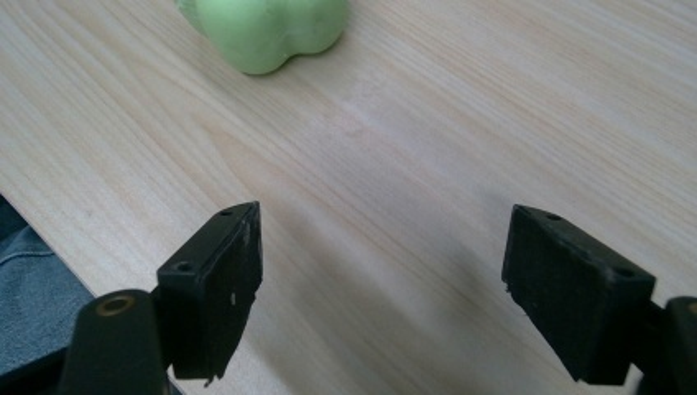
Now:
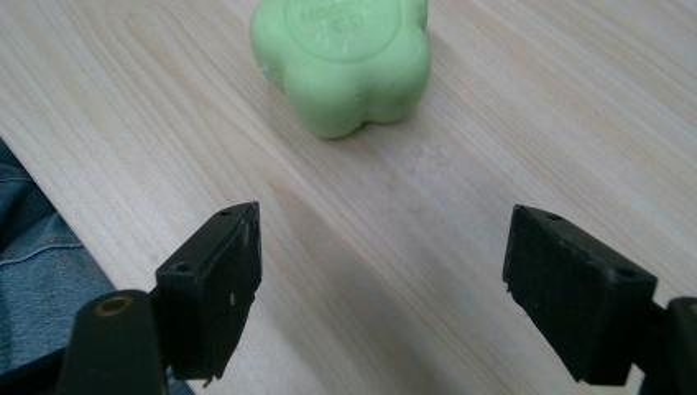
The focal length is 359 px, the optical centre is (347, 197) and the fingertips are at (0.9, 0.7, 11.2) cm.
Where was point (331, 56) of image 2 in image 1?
out of view
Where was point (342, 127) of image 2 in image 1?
[264, 52]
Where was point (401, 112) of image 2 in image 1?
[327, 38]
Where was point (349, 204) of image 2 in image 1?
[288, 138]
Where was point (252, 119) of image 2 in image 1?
[182, 69]
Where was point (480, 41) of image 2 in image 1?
out of view
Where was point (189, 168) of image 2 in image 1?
[123, 124]
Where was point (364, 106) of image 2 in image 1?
[281, 27]
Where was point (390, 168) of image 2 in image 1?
[325, 97]
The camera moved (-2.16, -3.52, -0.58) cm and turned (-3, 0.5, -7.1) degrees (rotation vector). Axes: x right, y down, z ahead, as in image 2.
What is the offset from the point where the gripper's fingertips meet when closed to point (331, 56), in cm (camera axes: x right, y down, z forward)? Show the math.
In image 1: out of view, so can't triangulate
Depth by eye ≈ 11.3 cm
Right of the camera = (x − centre x) × depth / focal length = (331 − 347) × 11.3 / 359 = -0.5 cm
Down from the camera = (y − centre y) × depth / focal length = (56 − 197) × 11.3 / 359 = -4.4 cm
From the fingertips = (right, down, depth) − fingertips = (-0.5, -4.4, 11.3) − (0.9, 0.7, 11.2) = (-1.4, -5.1, 0.1) cm
Is that point where the fingertips would close? no
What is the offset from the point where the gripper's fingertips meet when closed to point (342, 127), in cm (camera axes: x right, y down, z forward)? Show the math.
In image 1: (264, 52)
Lens distortion: small
With the camera's turn undone = (264, 52) rotated by (3, -0.5, 7.1) degrees = (279, 20)
Parallax in y = 20 − 127 = -107 px
Pixels from centre = 20 − 197 = -177 px
Depth = (focal length × move down − pixels from centre × move ahead) / parallax = (359 × (-3.52) − (-177) × (-0.58)) / (-107) = (-1263.68 − 102.66) / (-107) = -1366.34 / (-107) = 12.8 cm
Right of the camera = (x − centre x) × depth / focal length = (342 − 347) × 12.8 / 359 = -0.2 cm
Down from the camera = (y − centre y) × depth / focal length = (127 − 197) × 12.8 / 359 = -2.5 cm
From the fingertips = (right, down, depth) − fingertips = (-0.2, -2.5, 12.8) − (0.9, 0.7, 11.2) = (-1.1, -3.2, 1.6) cm
Is that point where the fingertips would close? no
